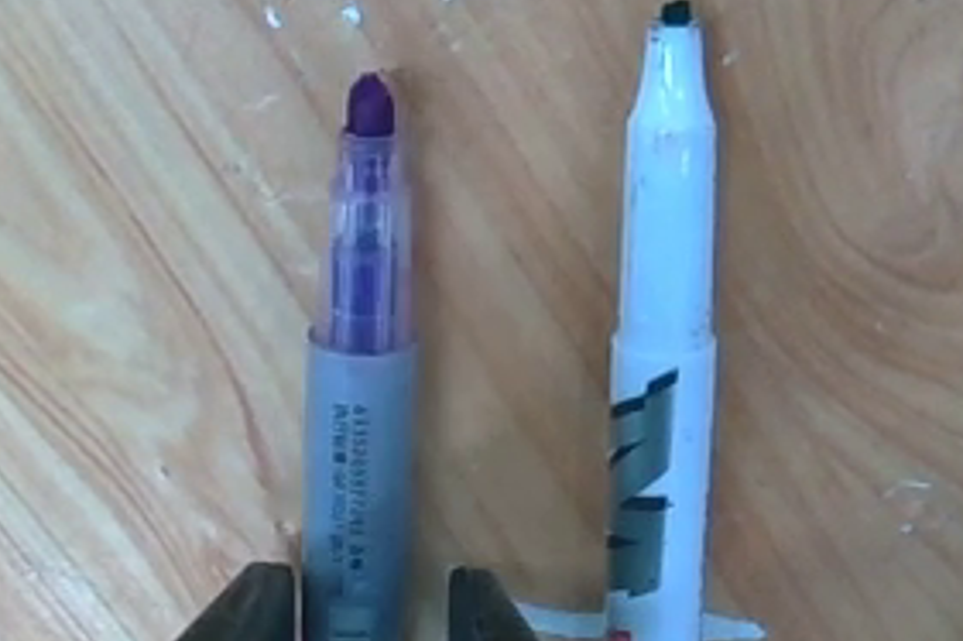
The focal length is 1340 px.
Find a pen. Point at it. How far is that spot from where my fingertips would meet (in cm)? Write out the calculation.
Where the fingertips would meet: pixel (371, 606), depth ≈ 14.9 cm
Pen: pixel (358, 406), depth ≈ 13.6 cm
Ahead = object depth - fingertip depth = 13.6 - 14.9 = -1.3 cm
Right of the fingertips ≈ -0.1 cm
Down from the fingertips ≈ -2.2 cm
Straight-line distance = √(ahead² + right² + down²) = √((-1.3)² + (-0.1)² + (-2.2)²) = 2.6 cm
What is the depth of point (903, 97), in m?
0.119
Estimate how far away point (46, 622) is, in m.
0.165
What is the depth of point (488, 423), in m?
0.141
